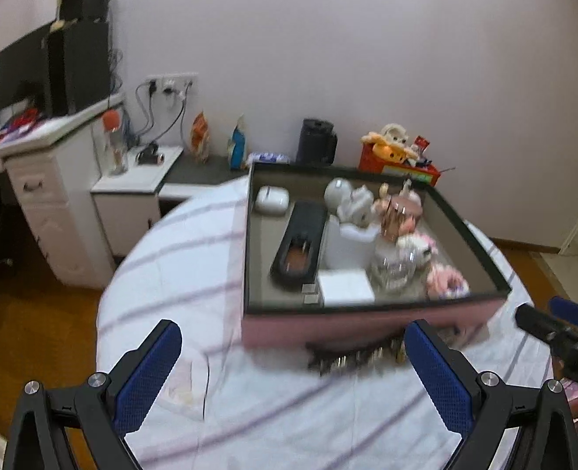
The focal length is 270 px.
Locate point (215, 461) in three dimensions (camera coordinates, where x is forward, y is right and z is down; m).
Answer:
(0.128, -0.050, 0.151)

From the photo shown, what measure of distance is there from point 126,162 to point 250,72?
630mm

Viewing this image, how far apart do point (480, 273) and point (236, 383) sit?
29.4 cm

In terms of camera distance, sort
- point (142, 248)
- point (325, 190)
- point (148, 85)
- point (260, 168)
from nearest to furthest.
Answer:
point (142, 248) < point (260, 168) < point (325, 190) < point (148, 85)

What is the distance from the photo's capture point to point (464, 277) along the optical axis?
292mm

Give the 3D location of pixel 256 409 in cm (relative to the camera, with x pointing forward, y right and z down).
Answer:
(16.5, -2.4, 12.6)

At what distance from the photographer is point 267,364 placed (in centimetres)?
19.6

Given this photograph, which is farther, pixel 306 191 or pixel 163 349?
pixel 306 191

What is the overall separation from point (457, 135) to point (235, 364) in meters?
1.474

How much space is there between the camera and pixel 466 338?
230mm

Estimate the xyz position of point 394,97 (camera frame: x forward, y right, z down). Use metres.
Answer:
(1.052, 0.476, -0.627)

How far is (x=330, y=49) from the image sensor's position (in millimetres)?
917

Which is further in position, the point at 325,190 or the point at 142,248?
the point at 325,190

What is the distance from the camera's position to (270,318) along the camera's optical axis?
18.1 centimetres

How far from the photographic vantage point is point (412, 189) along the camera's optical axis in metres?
0.395

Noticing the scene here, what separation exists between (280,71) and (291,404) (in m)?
1.139

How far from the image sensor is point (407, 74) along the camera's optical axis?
0.973 meters

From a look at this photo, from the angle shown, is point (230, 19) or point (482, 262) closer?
point (482, 262)

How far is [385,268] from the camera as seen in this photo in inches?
11.01

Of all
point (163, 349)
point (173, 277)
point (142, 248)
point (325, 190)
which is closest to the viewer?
point (163, 349)

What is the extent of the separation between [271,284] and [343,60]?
3.511 feet

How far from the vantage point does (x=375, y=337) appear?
0.696ft

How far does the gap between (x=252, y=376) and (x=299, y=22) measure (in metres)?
1.164
